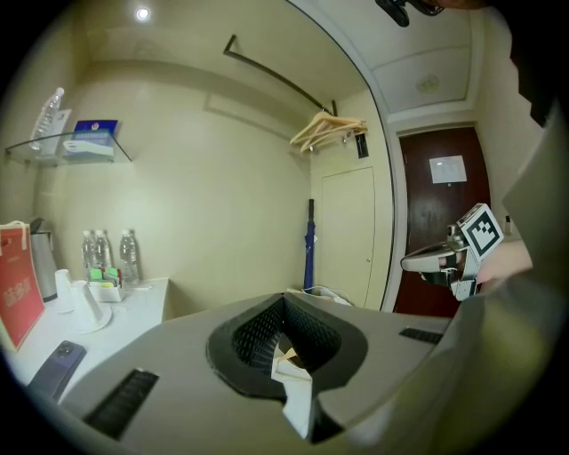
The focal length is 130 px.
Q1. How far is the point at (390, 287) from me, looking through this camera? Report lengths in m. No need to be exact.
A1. Roughly 0.62 meters

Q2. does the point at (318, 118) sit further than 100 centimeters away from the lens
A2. No

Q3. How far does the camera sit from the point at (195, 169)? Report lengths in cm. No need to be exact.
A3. Roughly 51 centimeters

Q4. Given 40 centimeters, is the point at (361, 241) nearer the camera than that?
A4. No

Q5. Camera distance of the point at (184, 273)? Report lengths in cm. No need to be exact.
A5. Roughly 49 centimeters

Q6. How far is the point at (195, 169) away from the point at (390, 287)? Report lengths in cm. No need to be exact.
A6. Roughly 120 centimeters

